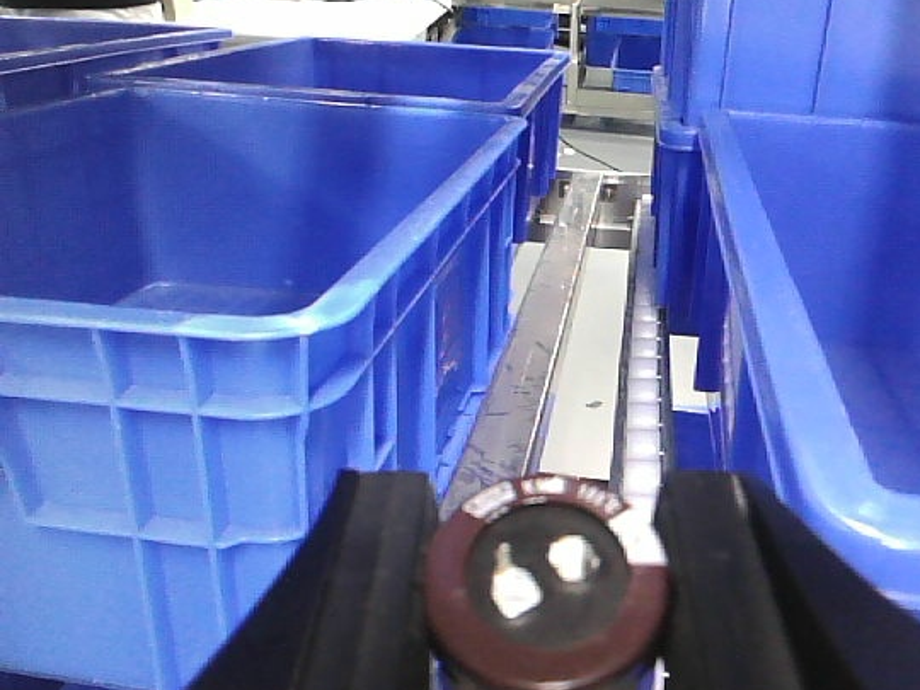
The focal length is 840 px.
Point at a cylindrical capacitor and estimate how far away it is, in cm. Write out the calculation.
Position in the image: (547, 581)
Edge pixels: (428, 607), (665, 607)
Apparent span = 665 − 428 = 237 px
Real span ≈ 2.5 cm
Depth = focal length × real span / apparent span = 840 × 2.5 / 237 = 8.9 cm
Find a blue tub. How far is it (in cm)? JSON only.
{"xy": [907, 263], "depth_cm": 58.1}
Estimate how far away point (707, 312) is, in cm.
49.0
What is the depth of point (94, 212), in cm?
58.6
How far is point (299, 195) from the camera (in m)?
0.639
